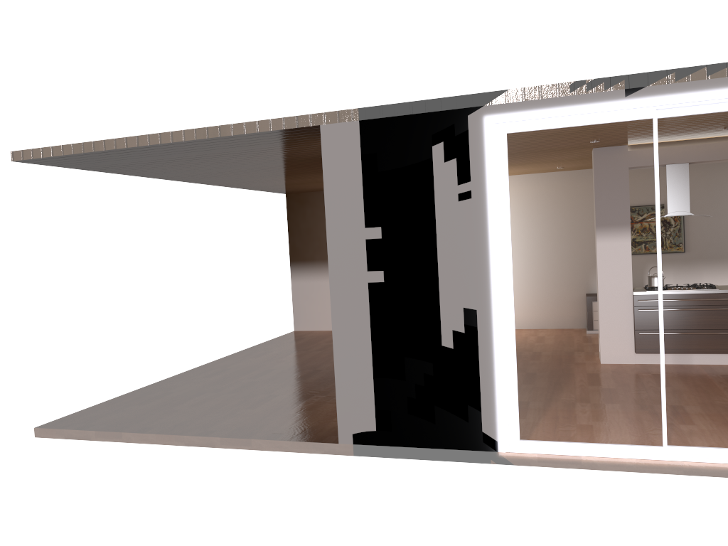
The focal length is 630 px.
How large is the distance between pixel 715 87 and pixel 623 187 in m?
3.50

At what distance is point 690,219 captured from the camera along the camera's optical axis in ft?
33.4

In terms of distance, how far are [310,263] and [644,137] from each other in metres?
6.80

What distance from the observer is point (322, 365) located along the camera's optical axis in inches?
349

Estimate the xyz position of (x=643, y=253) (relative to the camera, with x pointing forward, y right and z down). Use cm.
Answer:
(1041, 461, -32)

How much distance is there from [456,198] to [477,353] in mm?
1230

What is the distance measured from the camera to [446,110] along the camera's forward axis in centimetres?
492

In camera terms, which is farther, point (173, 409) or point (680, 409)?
point (173, 409)

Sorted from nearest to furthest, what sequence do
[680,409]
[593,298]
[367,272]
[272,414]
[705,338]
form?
[367,272], [680,409], [272,414], [705,338], [593,298]

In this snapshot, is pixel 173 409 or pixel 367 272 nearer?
pixel 367 272

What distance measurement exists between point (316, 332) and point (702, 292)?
22.4 ft

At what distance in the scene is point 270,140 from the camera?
5.88 meters

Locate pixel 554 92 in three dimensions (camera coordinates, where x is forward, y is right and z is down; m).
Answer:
(4.66, 1.41, -1.33)

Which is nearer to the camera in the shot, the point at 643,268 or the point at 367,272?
the point at 367,272

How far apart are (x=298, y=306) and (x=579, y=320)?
5.22m

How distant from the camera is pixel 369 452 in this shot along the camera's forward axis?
17.4 ft

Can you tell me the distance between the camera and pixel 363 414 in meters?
5.30

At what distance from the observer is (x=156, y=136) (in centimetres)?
575

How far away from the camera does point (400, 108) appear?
198 inches

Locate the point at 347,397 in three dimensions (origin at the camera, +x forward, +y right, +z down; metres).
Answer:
(5.34, -0.14, 1.05)

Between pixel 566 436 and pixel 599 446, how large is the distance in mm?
497

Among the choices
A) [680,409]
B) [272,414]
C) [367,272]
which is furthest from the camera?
[272,414]

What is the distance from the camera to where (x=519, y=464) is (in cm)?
493
